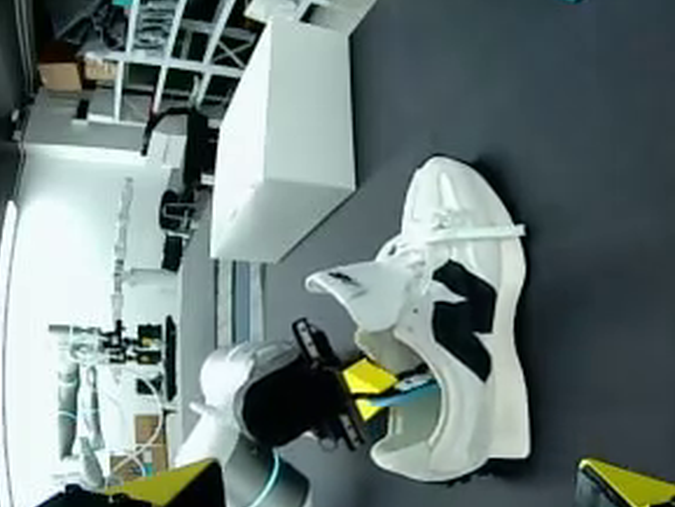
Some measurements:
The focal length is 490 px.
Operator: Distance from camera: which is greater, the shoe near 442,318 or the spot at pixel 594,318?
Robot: the shoe near 442,318
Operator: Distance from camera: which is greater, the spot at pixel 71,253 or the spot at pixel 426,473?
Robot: the spot at pixel 71,253
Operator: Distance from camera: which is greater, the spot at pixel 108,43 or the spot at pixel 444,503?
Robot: the spot at pixel 108,43
